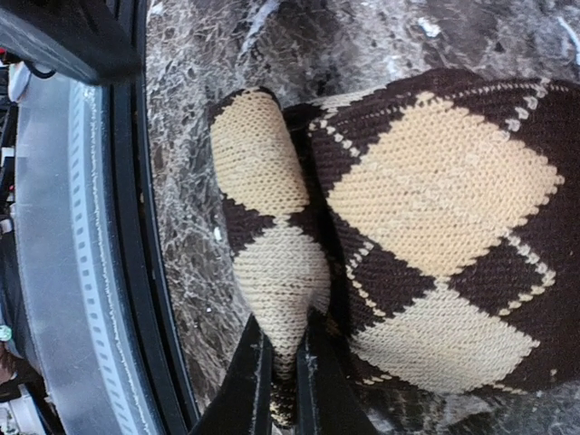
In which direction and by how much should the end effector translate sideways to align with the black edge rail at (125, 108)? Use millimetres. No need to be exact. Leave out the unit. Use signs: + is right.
-98

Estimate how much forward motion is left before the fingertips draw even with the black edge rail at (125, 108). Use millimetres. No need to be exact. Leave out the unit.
124

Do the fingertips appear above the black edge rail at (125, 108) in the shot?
no

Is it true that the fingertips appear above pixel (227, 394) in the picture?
yes

